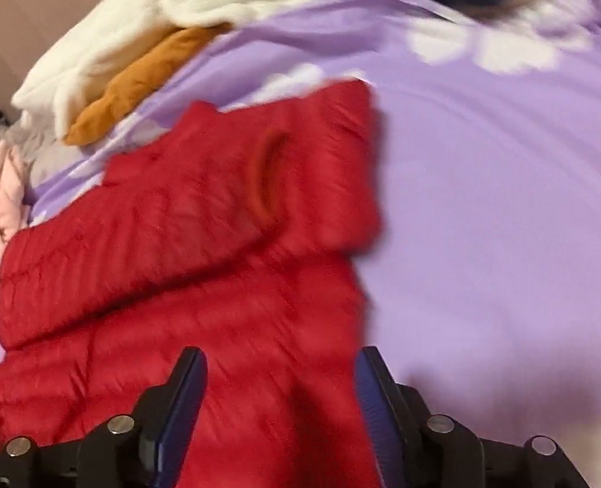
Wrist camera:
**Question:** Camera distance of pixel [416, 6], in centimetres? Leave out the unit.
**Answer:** 31.5

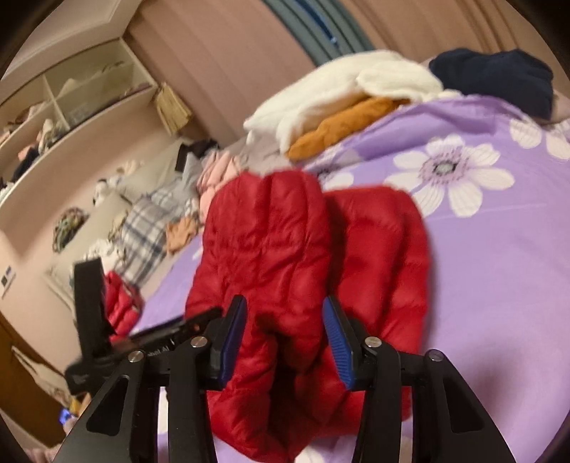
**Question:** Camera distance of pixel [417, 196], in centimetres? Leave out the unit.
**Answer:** 24.2

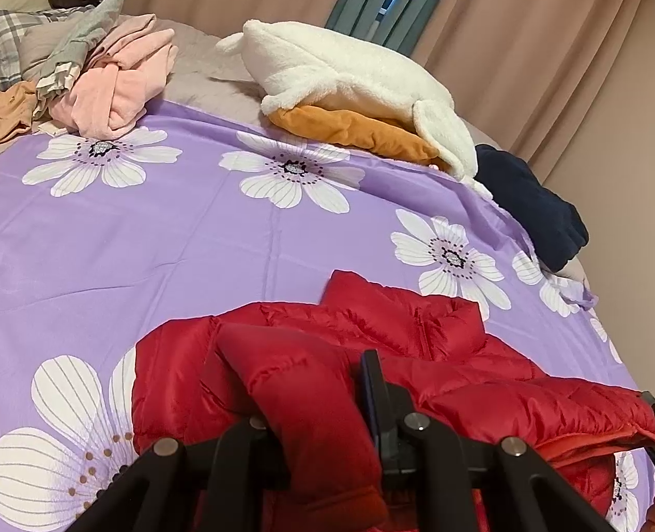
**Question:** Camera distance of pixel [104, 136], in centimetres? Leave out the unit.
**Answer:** 39.2

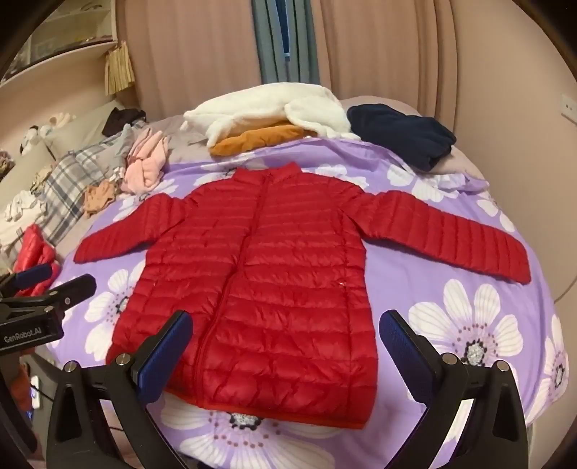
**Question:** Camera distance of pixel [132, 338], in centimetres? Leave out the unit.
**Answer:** 22.4

